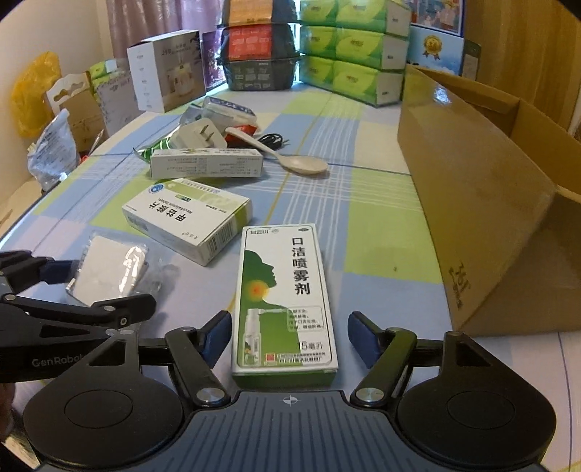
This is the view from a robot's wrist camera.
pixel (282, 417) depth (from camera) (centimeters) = 5.0
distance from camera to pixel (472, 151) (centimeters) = 15.1
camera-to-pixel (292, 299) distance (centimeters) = 14.3
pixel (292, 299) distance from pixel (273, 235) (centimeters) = 5.1
